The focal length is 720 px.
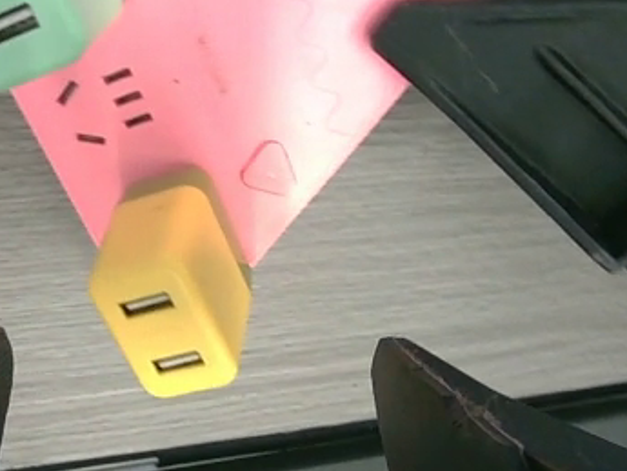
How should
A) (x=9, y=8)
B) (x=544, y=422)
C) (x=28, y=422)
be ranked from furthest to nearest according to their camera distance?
1. (x=28, y=422)
2. (x=9, y=8)
3. (x=544, y=422)

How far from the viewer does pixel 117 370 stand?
25.0 cm

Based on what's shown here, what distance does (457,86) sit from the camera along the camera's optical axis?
0.570ft

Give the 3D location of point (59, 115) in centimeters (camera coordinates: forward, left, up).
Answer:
(17.6, 6.5, 3.1)

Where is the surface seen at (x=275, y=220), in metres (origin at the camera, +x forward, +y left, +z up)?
(0.198, 0.011, 0.004)

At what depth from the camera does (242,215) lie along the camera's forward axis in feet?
0.64

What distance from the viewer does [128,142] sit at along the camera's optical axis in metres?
0.18

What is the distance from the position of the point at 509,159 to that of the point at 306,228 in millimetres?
96

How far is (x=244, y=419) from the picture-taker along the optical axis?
281 mm

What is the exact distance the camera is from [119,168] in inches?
7.25

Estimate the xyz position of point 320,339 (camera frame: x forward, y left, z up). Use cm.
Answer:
(28.0, -0.2, -4.0)

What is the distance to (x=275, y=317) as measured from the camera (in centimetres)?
26.8

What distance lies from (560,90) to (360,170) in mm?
95

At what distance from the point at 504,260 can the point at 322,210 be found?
0.09 metres

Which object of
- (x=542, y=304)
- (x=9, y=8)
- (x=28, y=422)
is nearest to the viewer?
(x=9, y=8)

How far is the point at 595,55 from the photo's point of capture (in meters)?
0.17

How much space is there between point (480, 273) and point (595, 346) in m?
0.08

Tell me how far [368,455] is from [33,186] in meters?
0.19

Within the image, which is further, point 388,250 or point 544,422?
point 388,250

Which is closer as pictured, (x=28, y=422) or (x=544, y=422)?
(x=544, y=422)

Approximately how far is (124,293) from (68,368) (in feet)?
0.35

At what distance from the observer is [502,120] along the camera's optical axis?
0.18m

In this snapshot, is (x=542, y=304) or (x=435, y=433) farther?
(x=542, y=304)
